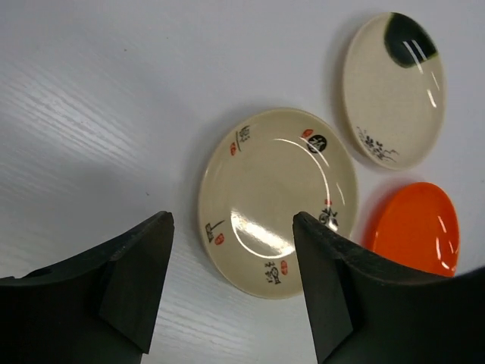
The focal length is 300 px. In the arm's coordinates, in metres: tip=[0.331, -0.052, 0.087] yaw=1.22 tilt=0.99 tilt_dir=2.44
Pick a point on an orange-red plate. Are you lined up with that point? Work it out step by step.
Orange-red plate: at (417, 228)
Going straight down, the gripper lands at: (195, 210)
Offset right in the image ≈ 0.256 m
Offset up in the image ≈ -0.029 m
Image right, in the arm's axes = (cos(yaw), sin(yaw)) = (cos(1.22), sin(1.22)) = (0.344, 0.939)
Image up, in the arm's axes = (-sin(yaw), cos(yaw)) = (-0.939, 0.344)
Move = offset right · image right + offset up · image up = 0.256 · (0.344, 0.939) + (-0.029) · (-0.939, 0.344) = (0.115, 0.230) m
Target = tip + move = (0.331, -0.052) + (0.115, 0.230) = (0.446, 0.178) m
Length of the move = √(0.115² + 0.230²) = 0.257 m
Lined up (within 0.02 m)? 0.257 ≥ 0.02, so no
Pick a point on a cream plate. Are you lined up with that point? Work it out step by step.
Cream plate: at (278, 201)
Going straight down, the gripper lands at: (195, 210)
Offset right in the image ≈ 0.073 m
Offset up in the image ≈ 0.004 m
Image right, in the arm's axes = (cos(yaw), sin(yaw)) = (cos(1.22), sin(1.22)) = (0.344, 0.939)
Image up, in the arm's axes = (-sin(yaw), cos(yaw)) = (-0.939, 0.344)
Move = offset right · image right + offset up · image up = 0.073 · (0.344, 0.939) + 0.004 · (-0.939, 0.344) = (0.021, 0.070) m
Target = tip + move = (0.331, -0.052) + (0.021, 0.070) = (0.352, 0.018) m
Length of the move = √(0.021² + 0.070²) = 0.073 m
Lined up (within 0.02 m)? 0.073 ≥ 0.02, so no
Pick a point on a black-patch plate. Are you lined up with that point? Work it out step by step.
Black-patch plate: at (394, 91)
Going straight down, the gripper lands at: (195, 210)
Offset right in the image ≈ 0.211 m
Offset up in the image ≈ 0.113 m
Image right, in the arm's axes = (cos(yaw), sin(yaw)) = (cos(1.22), sin(1.22)) = (0.344, 0.939)
Image up, in the arm's axes = (-sin(yaw), cos(yaw)) = (-0.939, 0.344)
Move = offset right · image right + offset up · image up = 0.211 · (0.344, 0.939) + 0.113 · (-0.939, 0.344) = (-0.034, 0.237) m
Target = tip + move = (0.331, -0.052) + (-0.034, 0.237) = (0.297, 0.185) m
Length of the move = √((-0.034)² + 0.237²) = 0.239 m
Lined up (within 0.02 m)? 0.239 ≥ 0.02, so no
